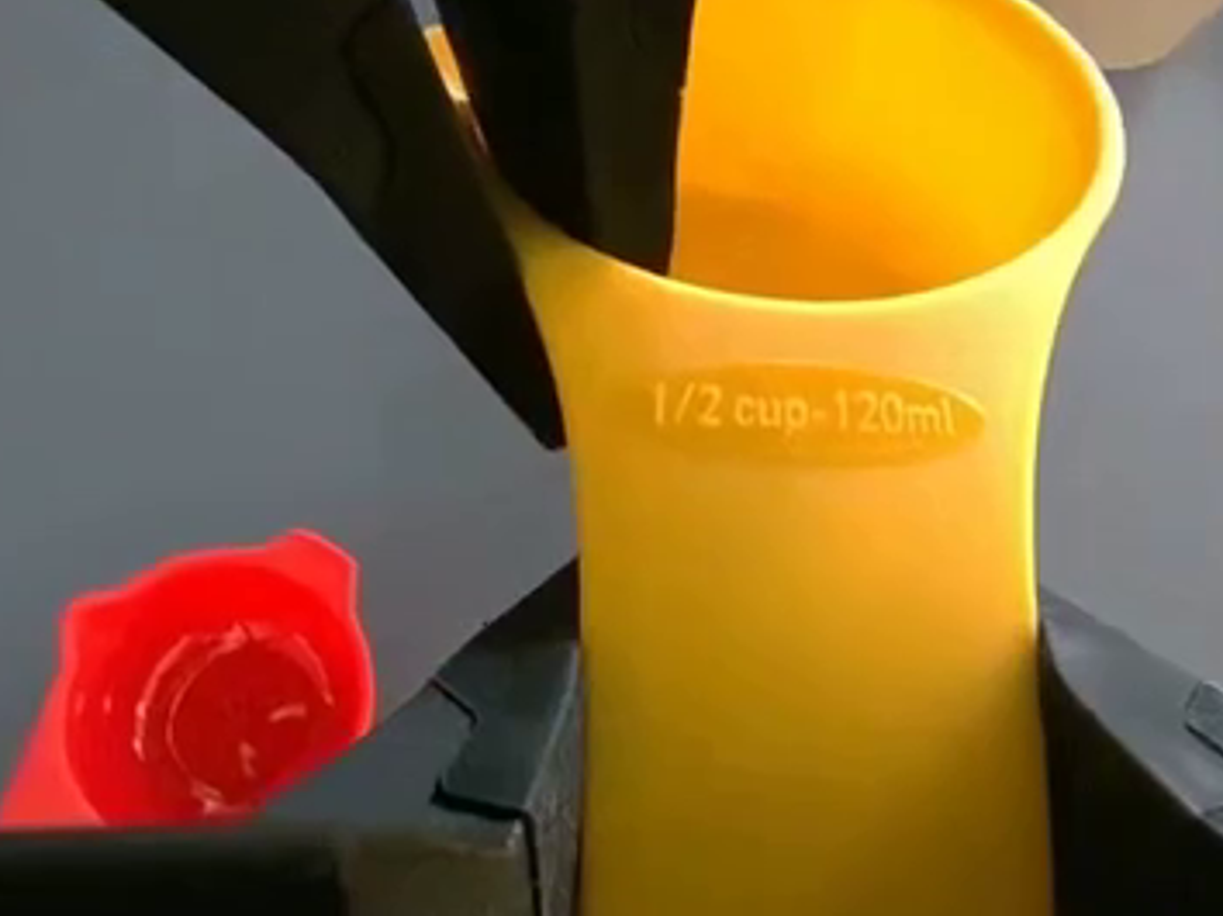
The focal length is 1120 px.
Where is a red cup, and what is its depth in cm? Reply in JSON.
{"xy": [212, 696], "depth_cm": 23.7}
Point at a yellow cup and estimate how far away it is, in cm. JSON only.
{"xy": [803, 381], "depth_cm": 9.0}
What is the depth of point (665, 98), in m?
0.099
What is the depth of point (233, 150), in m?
0.317
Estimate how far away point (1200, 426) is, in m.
0.346
